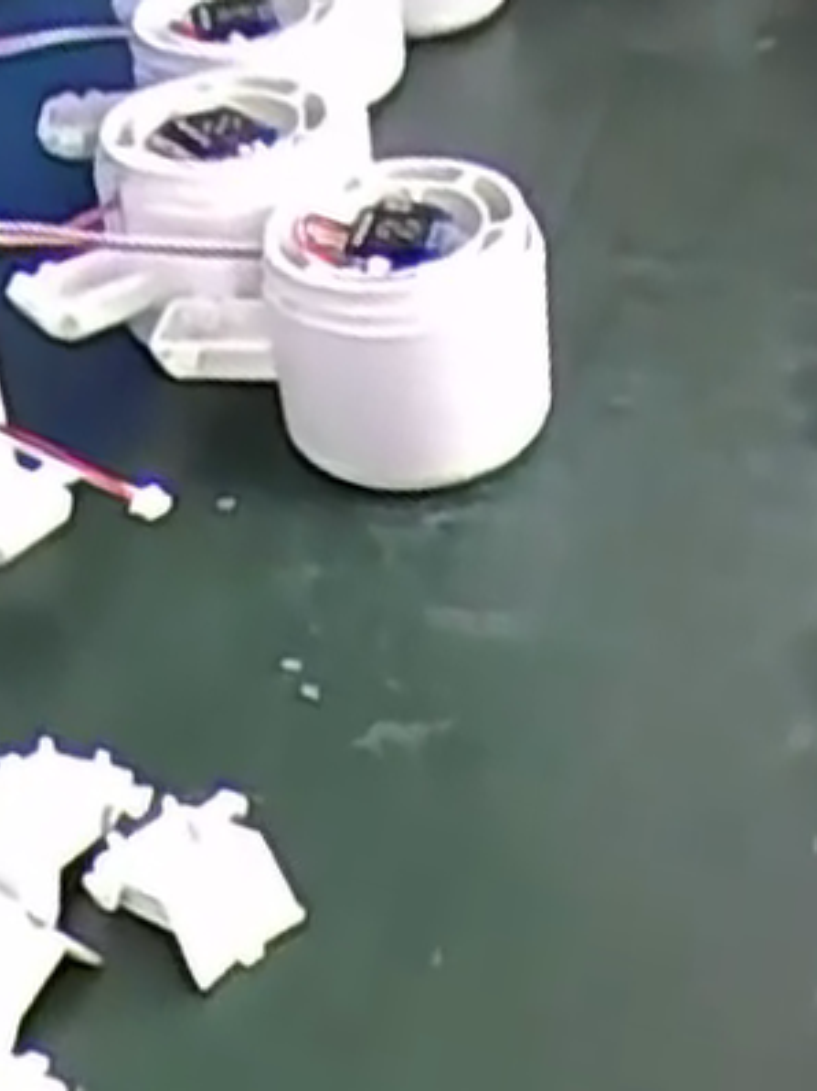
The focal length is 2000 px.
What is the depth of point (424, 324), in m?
0.400
